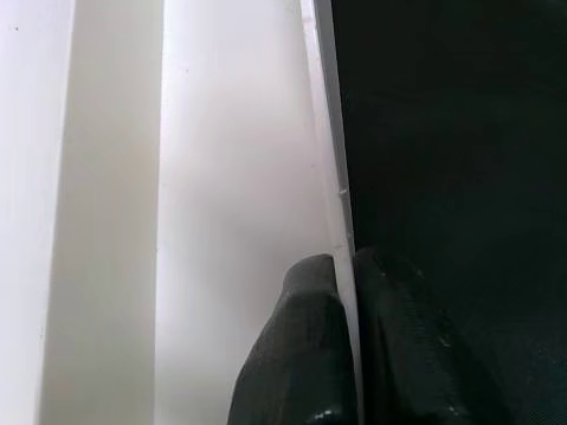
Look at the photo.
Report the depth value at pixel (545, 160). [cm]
~12.6 cm.

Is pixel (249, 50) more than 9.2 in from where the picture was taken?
No.

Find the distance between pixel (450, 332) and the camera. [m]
~0.065 m.

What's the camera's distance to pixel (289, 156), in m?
~0.153 m.

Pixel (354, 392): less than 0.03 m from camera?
No.

